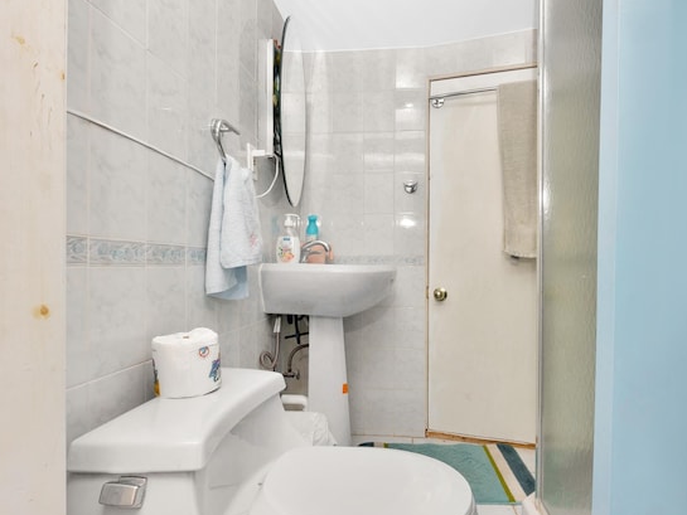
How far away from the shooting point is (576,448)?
2.52 ft

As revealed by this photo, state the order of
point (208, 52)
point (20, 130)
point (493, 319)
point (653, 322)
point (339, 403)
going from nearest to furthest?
point (20, 130), point (653, 322), point (208, 52), point (339, 403), point (493, 319)

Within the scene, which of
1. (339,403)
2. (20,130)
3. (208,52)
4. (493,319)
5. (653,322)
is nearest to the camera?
(20,130)

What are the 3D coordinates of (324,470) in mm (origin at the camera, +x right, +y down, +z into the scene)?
(-40, 464, 888)

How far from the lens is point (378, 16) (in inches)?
71.0

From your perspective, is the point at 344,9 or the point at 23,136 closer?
the point at 23,136

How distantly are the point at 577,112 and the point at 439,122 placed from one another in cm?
128

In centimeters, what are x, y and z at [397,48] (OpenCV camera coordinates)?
(27, -104, 201)

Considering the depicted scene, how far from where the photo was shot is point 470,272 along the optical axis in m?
1.94

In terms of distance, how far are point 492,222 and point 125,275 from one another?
1.56m

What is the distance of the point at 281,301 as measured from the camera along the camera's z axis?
5.18 ft

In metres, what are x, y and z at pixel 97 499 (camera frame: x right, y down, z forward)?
(-0.40, 0.40, 0.69)

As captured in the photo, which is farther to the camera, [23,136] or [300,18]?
[300,18]

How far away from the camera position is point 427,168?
199cm

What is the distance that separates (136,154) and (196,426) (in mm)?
596

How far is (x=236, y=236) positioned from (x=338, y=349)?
0.68m

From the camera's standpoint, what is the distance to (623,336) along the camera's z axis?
59 centimetres

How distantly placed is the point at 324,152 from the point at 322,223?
0.36 m

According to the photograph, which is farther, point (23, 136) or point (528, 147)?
point (528, 147)

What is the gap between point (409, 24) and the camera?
185 cm

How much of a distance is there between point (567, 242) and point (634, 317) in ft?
0.87

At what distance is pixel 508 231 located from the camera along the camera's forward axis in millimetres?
1827

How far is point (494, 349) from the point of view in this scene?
190 centimetres
